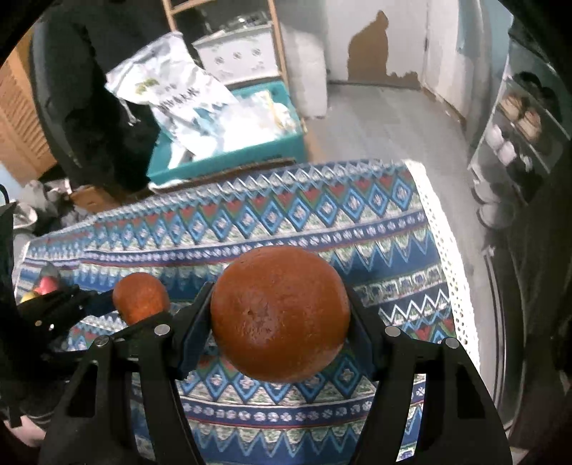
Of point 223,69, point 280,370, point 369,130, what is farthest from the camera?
point 369,130

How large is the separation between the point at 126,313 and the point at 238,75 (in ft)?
2.13

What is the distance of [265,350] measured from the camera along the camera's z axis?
0.241 ft

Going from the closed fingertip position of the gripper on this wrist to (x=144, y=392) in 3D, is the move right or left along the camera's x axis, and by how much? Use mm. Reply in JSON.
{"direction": "left", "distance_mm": 39}

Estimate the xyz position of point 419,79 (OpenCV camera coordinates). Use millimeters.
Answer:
(1034, -1101, 1056)

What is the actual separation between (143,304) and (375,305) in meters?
0.22

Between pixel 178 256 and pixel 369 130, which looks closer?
pixel 178 256

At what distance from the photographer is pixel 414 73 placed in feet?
3.36

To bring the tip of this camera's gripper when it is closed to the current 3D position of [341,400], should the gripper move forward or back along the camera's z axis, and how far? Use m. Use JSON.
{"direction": "forward", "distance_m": 0.043}

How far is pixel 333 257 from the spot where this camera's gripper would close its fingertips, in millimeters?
147

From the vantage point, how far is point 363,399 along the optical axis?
6.54 inches

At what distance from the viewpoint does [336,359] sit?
200 mm

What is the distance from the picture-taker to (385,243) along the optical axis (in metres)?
0.25

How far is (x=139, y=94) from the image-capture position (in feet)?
1.14

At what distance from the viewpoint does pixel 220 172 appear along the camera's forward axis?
0.44 meters

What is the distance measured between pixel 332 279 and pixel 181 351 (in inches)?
2.52

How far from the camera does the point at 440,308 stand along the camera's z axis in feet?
0.60

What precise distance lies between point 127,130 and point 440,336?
81.7cm

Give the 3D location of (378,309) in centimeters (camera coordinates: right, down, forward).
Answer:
(11.0, 8.5, 21.1)

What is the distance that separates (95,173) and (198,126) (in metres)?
0.38

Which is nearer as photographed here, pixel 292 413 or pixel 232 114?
pixel 292 413

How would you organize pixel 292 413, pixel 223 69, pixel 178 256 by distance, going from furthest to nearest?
pixel 223 69 > pixel 178 256 > pixel 292 413

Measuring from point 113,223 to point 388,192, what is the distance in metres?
0.46

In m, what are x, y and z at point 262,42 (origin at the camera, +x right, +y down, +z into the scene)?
(-0.037, -0.507, 0.431)

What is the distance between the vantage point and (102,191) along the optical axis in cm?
73.4

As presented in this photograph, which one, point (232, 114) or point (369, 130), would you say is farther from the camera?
point (369, 130)

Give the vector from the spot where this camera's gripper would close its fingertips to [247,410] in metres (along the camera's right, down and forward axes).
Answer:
(-0.033, 0.157, 0.051)
